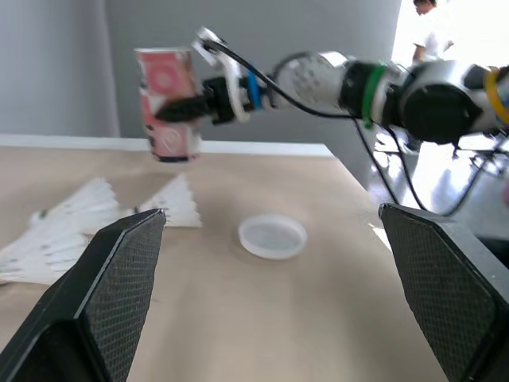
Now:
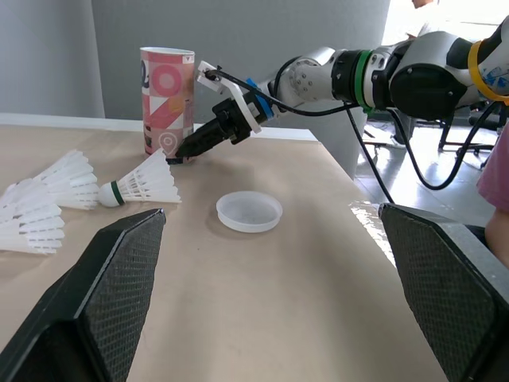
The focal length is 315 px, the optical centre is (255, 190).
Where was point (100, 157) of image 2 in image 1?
[119, 180]
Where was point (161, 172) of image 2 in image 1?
[183, 199]
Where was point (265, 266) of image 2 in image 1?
[292, 295]
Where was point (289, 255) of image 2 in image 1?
[316, 283]
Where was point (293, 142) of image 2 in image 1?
[309, 158]
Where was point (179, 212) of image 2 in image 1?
[201, 237]
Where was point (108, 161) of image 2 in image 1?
[127, 184]
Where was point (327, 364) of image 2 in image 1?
out of view
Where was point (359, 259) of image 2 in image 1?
[388, 286]
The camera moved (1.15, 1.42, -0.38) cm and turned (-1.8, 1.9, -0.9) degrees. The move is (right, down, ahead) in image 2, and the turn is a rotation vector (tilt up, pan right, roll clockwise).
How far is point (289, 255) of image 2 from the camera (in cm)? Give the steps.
Same point in image 1: (316, 283)
Lens distortion: small
Corrected for the turn = (316, 283) rotated by (1.8, -1.9, 0.9) degrees = (303, 273)
Parallax in y = 273 - 255 = 18 px
Pixels from centre = 273 - 190 = 83 px
Depth = (focal length · move down - pixels from centre · move ahead) / parallax = (315 · 1.42 - 83 · (-0.38)) / 18 = (447.3 - (-31.54)) / 18 = 478.84 / 18 = 26.6 cm
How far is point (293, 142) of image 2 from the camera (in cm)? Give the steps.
Same point in image 1: (309, 158)
Lens distortion: small
Corrected for the turn = (309, 158) rotated by (1.8, -1.9, 0.9) degrees = (299, 149)
Parallax in y = 149 - 142 = 7 px, too small to triangulate
Depth ≈ 58.4 cm
